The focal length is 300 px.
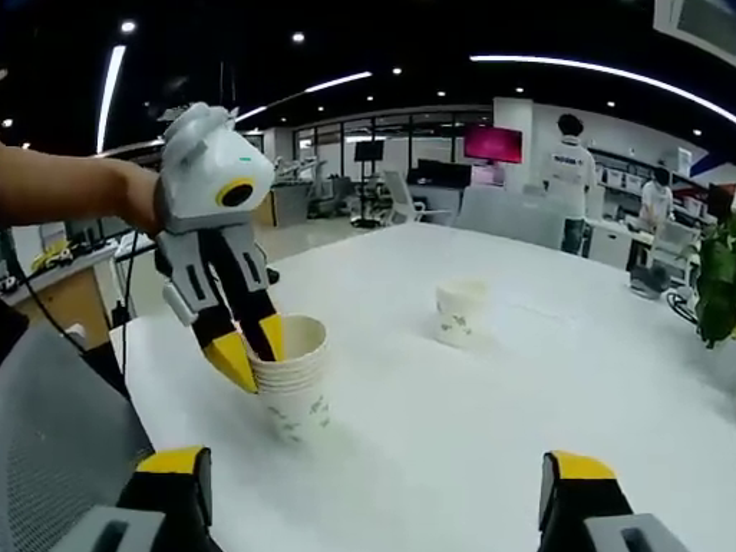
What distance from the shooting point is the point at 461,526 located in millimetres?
164

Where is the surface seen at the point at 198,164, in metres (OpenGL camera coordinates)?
(-0.108, 0.075, -0.163)

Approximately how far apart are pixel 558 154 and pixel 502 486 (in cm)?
245.3

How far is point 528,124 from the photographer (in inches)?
160.65

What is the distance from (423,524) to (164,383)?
355 millimetres

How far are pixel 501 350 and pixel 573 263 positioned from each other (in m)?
0.696

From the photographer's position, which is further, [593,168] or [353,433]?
[593,168]

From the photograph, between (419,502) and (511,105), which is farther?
(511,105)

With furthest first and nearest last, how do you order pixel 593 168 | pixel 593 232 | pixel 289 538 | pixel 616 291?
pixel 593 232, pixel 593 168, pixel 616 291, pixel 289 538

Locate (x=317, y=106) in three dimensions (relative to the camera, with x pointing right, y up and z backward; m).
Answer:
(-1.080, 3.672, -5.706)

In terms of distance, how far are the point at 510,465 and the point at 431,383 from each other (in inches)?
5.57

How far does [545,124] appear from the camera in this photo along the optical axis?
13.036 feet

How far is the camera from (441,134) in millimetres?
5337

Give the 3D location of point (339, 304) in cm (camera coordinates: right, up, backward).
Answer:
(-5.2, -5.2, -54.1)

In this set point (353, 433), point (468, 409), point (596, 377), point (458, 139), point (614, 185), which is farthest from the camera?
point (458, 139)

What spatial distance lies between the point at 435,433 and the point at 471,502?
0.086 metres

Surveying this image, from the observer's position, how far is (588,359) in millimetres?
360

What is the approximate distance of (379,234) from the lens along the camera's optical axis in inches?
43.06

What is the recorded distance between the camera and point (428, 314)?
1.649 ft

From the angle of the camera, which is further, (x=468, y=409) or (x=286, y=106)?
(x=286, y=106)

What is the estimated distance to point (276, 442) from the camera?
9.87 inches

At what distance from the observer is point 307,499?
0.633 feet

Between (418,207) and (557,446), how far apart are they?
2.601 meters
